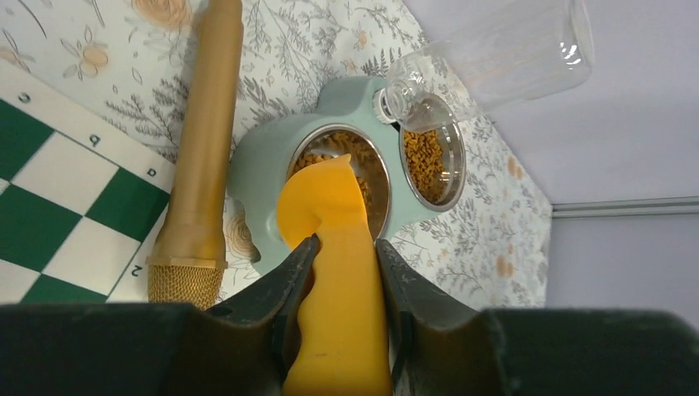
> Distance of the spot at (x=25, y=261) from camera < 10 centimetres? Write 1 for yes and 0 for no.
0
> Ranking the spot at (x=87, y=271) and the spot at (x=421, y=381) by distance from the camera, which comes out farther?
the spot at (x=87, y=271)
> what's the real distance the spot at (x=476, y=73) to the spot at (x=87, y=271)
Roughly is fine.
29 centimetres
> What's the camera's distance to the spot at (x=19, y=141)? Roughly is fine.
20 centimetres
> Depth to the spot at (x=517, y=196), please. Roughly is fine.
71 centimetres
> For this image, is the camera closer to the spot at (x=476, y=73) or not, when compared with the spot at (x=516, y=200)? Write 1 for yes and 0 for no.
1
